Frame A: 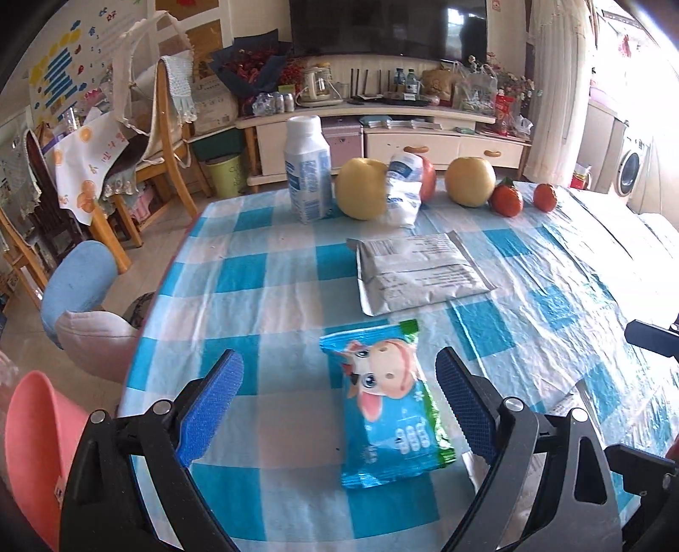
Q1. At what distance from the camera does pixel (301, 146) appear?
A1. 262 mm

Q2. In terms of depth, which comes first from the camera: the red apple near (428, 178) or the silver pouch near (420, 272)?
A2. the silver pouch

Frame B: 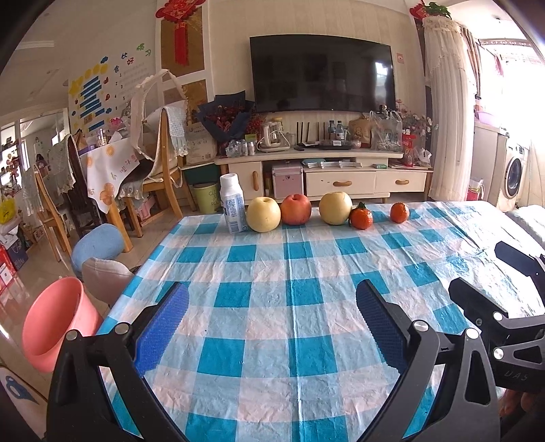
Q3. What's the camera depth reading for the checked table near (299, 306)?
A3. 287 mm

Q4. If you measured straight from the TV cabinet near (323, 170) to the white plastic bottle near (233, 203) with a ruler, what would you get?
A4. 1138 mm

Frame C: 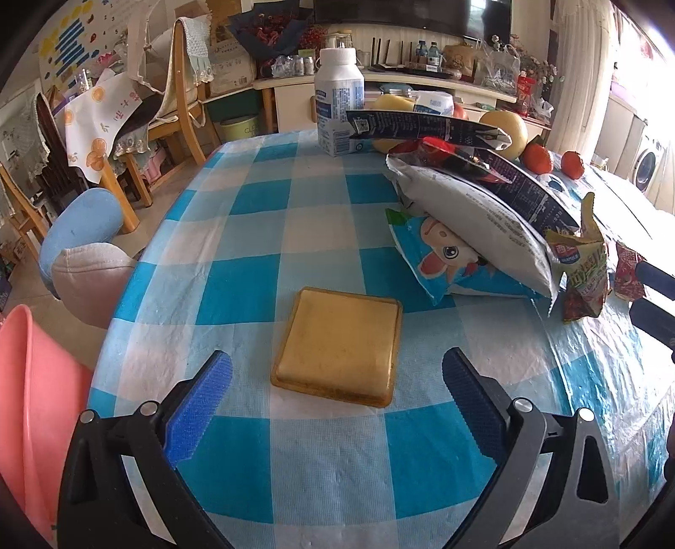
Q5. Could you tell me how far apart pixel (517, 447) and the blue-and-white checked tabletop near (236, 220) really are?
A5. 238 mm

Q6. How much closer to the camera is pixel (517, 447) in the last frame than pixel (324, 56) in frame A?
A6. 1018 mm

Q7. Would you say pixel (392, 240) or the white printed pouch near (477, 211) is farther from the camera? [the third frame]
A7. pixel (392, 240)

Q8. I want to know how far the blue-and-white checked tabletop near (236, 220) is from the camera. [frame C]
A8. 213 mm

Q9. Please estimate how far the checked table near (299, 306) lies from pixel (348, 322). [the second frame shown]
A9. 76 mm

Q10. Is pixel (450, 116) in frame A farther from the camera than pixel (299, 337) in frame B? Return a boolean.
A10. true

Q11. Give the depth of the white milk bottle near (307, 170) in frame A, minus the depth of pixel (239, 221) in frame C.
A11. 67 mm

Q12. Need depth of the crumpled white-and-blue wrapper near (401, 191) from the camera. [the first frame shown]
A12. 293 mm

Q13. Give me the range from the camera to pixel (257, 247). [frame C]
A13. 189 mm

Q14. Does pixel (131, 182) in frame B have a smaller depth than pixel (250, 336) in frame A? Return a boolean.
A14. false

